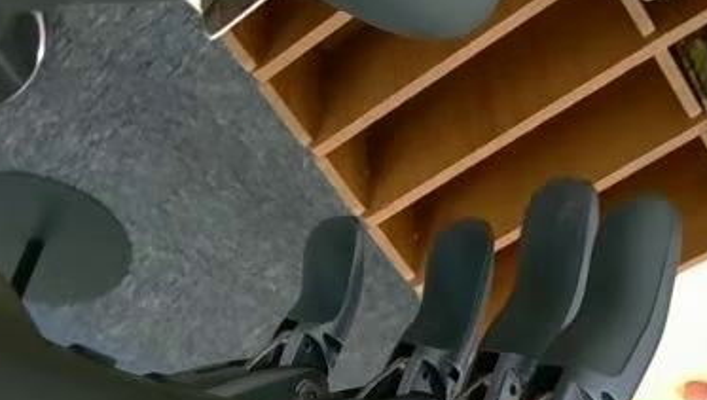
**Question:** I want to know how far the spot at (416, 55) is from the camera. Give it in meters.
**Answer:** Approx. 0.245 m

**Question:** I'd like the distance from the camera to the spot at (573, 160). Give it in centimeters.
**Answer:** Approx. 24.9 cm

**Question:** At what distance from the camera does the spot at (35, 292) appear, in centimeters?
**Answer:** Approx. 137.7 cm

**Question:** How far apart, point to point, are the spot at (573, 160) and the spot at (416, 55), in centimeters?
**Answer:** Approx. 5.6 cm

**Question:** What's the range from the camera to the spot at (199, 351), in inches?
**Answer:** Approx. 57.9 in

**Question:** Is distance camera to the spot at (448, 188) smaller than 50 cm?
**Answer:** Yes

